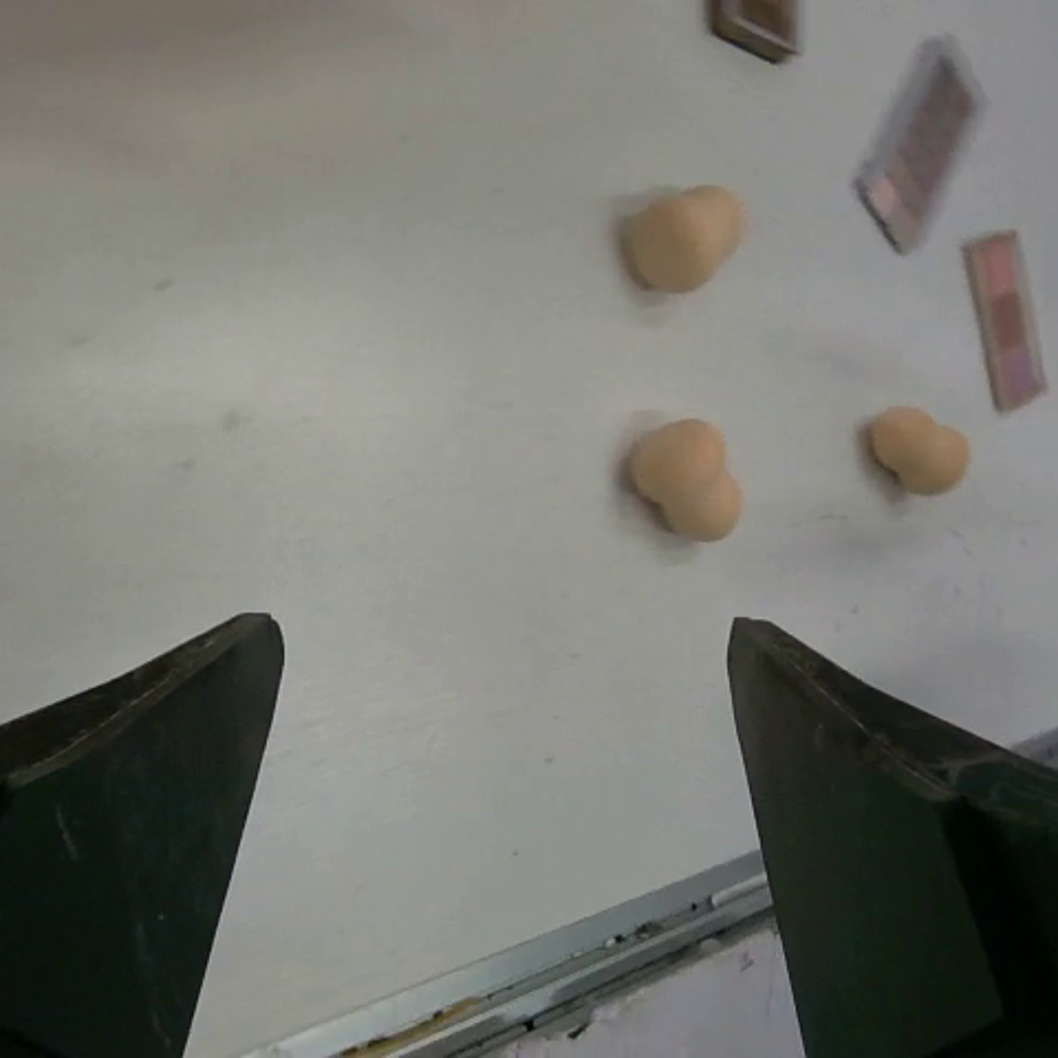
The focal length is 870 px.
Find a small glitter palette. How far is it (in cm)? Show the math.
Position in the image: (992, 258)
Opposite edges: (989, 237), (1023, 403)
Apparent size = √((1023 - 989)² + (403 - 237)²) = 169 px
Real size ≈ 10.7 cm
Depth = focal length × real size / apparent size = 870 × 10.7 / 169 = 55.1 cm
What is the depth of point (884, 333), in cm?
47.3
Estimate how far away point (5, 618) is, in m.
0.239
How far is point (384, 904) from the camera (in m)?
0.304
